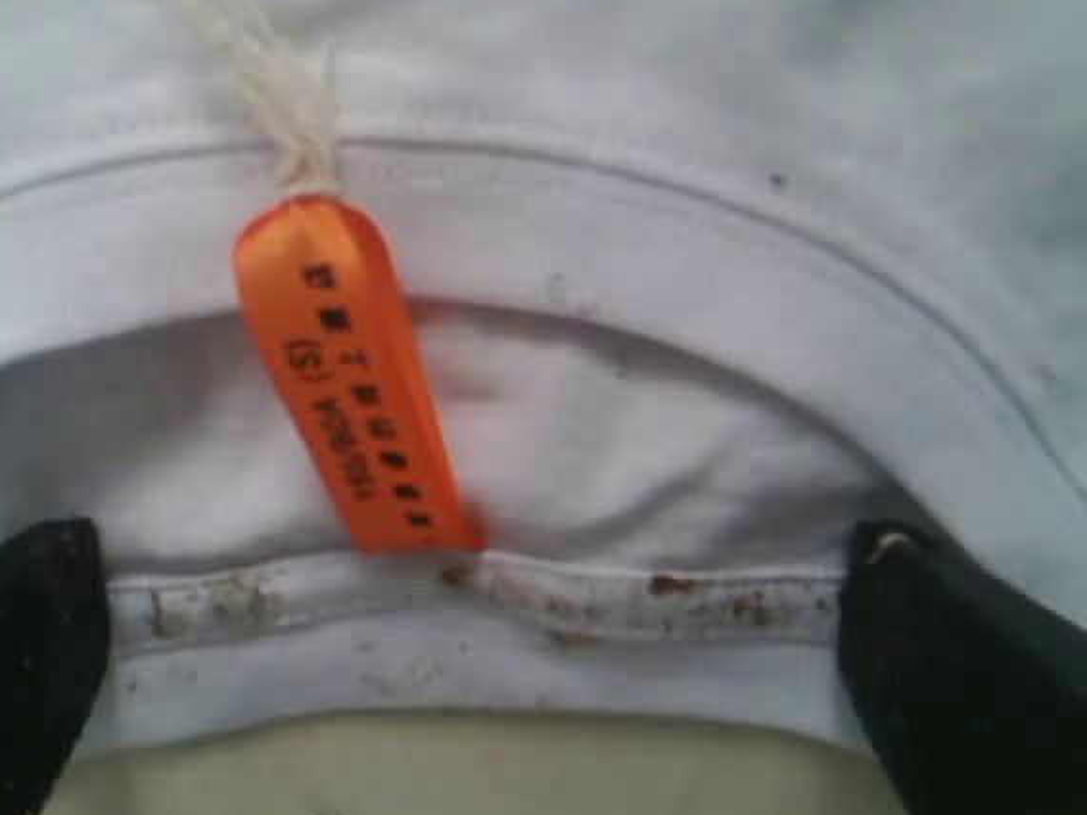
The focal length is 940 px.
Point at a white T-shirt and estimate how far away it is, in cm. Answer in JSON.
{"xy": [727, 192], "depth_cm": 10.7}
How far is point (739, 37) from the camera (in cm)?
10.4
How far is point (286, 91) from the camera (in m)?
0.105
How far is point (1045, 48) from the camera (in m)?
0.105
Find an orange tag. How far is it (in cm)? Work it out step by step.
Pixel: (326, 313)
Edge pixels: (287, 406), (418, 363)
Span in pixels = sqrt((418 - 287)**2 + (406 - 363)**2) = 138 px
Physical span ~ 1.5 cm
Distance from the camera = focal length * physical span / span in pixels = 940 * 1.5 / 138 = 10.2 cm
